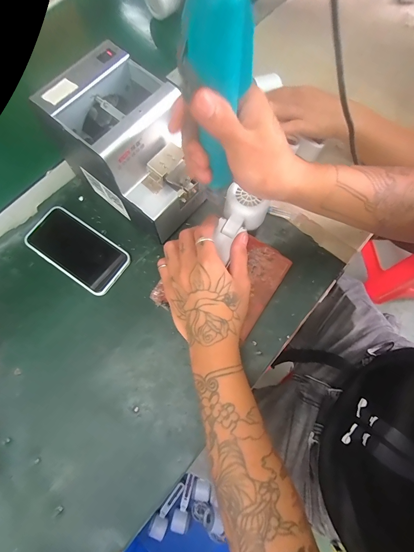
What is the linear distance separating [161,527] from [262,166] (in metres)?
1.115

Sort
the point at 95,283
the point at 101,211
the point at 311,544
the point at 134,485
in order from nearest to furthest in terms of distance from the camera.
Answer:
the point at 311,544 < the point at 134,485 < the point at 95,283 < the point at 101,211

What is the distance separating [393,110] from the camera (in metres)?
0.504

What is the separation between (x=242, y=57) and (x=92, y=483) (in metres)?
0.444

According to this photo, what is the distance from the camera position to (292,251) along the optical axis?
43.1 centimetres

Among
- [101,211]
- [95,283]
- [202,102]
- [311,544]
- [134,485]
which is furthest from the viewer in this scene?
[101,211]

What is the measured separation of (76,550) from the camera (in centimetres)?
31.8

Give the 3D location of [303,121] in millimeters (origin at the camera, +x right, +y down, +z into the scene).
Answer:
(132, -212, 399)

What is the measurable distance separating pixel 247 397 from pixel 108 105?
36.2 cm

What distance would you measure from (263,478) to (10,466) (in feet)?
0.984

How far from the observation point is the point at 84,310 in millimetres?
394

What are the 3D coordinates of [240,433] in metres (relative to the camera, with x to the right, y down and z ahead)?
(0.033, 0.154, 0.283)

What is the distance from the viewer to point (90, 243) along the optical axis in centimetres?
42.0

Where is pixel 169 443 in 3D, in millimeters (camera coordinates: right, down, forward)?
(-45, 205, 353)

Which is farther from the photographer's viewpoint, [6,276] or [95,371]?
[6,276]

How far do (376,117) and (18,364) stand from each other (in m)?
0.584

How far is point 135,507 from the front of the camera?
0.330 metres

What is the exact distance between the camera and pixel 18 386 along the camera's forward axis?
0.372m

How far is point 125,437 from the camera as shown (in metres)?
0.354

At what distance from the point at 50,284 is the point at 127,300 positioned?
0.111m

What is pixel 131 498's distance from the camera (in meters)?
0.331

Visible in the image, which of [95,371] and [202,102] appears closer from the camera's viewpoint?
[202,102]

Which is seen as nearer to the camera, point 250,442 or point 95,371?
point 250,442
